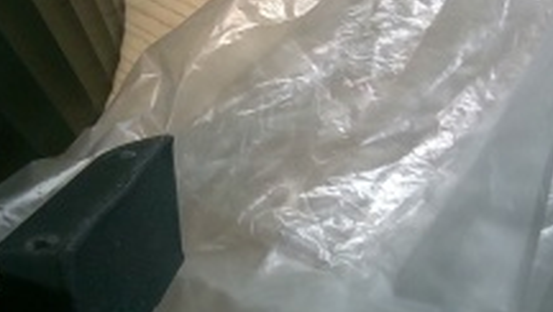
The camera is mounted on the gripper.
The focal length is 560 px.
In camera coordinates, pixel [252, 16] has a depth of 14.1cm.
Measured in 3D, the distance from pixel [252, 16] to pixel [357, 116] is 3.9cm.
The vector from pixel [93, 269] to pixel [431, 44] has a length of 8.7cm.
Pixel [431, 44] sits 12.3cm from the camera.
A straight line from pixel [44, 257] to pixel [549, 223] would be 7.8cm long.
